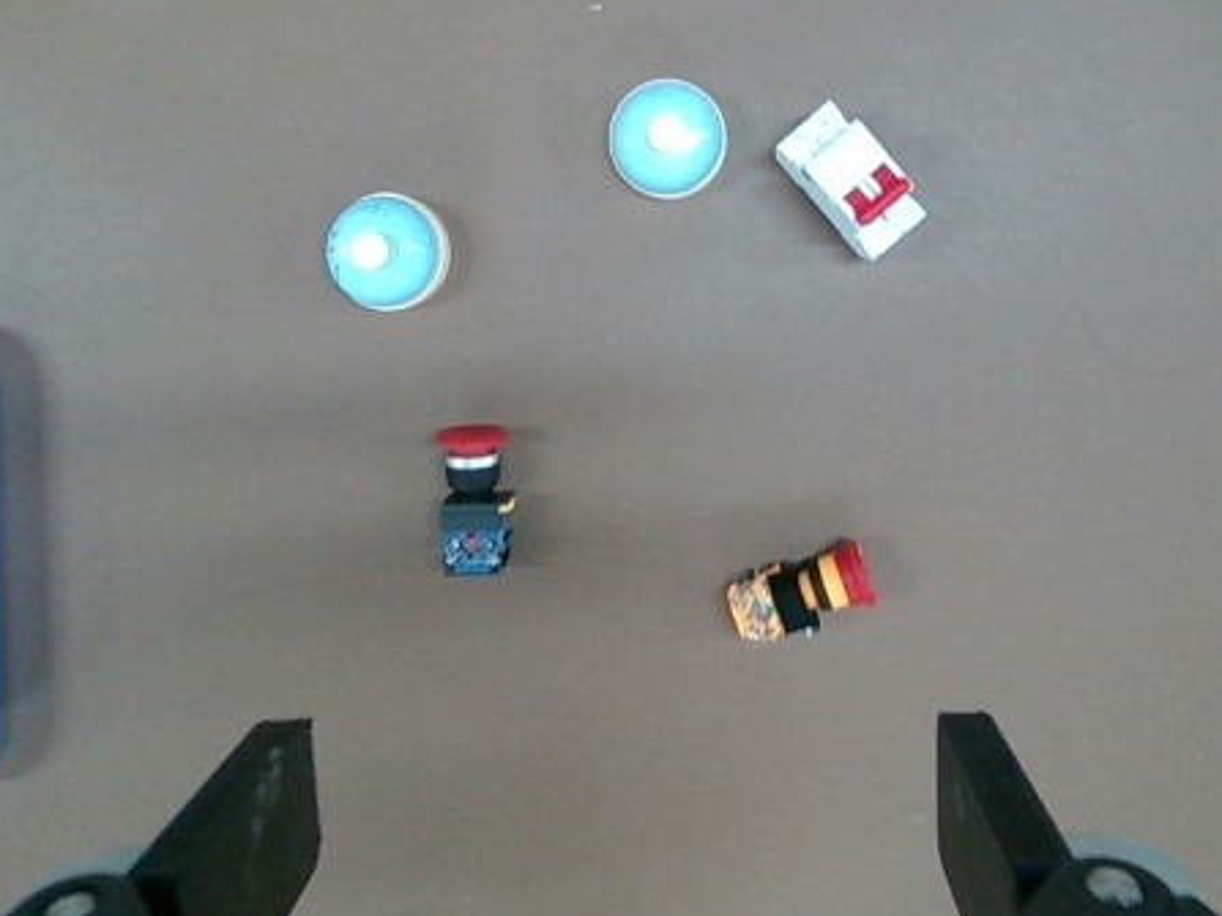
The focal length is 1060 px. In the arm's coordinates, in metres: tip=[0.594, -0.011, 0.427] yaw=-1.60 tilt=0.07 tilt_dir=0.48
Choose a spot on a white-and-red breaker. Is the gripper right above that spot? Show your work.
White-and-red breaker: pixel (854, 181)
Going straight down, the gripper lands at: (694, 410)
Gap right in the picture ≈ 0.082 m
Gap up in the picture ≈ 0.118 m
Picture right, in the arm's axes = (cos(yaw), sin(yaw)) = (cos(-1.60), sin(-1.60)) = (-0.029, -1.000)
Picture up, in the arm's axes = (-sin(yaw), cos(yaw)) = (1.000, -0.029)
Move = gap right × picture right + gap up × picture up = 0.082 × (-0.029, -1.000) + 0.118 × (1.000, -0.029) = (0.116, -0.085) m
Target = tip + move = (0.594, -0.011) + (0.116, -0.085) = (0.710, -0.096) m
Distance to move = √(0.116² + (-0.085)²) = 0.144 m
Lined up (within 0.02 m)? 0.144 ≥ 0.02, so no
